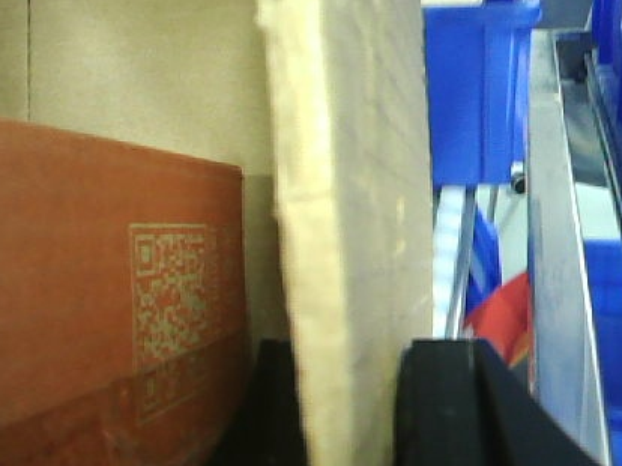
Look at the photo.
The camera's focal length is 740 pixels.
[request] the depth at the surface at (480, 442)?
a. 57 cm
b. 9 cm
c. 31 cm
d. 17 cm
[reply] b
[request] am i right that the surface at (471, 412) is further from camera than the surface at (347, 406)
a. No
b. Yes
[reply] b
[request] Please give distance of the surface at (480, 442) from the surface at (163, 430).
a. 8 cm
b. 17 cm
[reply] a
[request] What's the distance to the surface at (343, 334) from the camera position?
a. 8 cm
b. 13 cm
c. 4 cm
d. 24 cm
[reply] a
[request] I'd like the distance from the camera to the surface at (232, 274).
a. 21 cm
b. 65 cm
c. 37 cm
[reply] a
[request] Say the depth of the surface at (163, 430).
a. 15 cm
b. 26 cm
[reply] a
